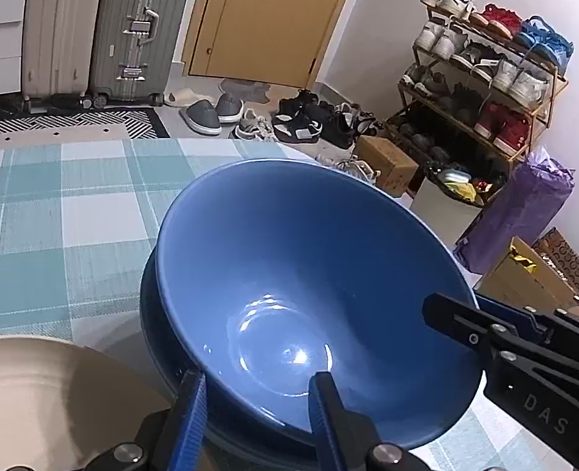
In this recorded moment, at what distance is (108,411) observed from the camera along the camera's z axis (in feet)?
0.72

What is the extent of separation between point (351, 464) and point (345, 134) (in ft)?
7.50

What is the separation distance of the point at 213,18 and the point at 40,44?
132.2 centimetres

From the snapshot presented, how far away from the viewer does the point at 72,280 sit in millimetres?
310

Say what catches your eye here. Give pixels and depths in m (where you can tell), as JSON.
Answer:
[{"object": "blue bowl", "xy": [304, 297], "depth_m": 0.261}, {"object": "darker dish", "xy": [169, 352]}]

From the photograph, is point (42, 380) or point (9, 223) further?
point (9, 223)

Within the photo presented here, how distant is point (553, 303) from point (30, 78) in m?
2.47

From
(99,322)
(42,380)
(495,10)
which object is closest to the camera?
(42,380)

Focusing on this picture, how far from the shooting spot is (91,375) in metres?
0.23

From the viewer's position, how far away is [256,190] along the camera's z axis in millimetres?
248

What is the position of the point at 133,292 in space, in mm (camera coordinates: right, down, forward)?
(-145, 51, 326)

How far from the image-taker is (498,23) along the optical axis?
1.41 meters

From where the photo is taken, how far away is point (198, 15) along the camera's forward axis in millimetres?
2270

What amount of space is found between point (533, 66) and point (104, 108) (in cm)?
220.1

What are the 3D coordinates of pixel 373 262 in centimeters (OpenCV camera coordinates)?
(6.0, 1.8, 26.2)

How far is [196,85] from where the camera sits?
245.1 centimetres

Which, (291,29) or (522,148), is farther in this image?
(291,29)

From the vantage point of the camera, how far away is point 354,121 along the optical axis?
2.36 m
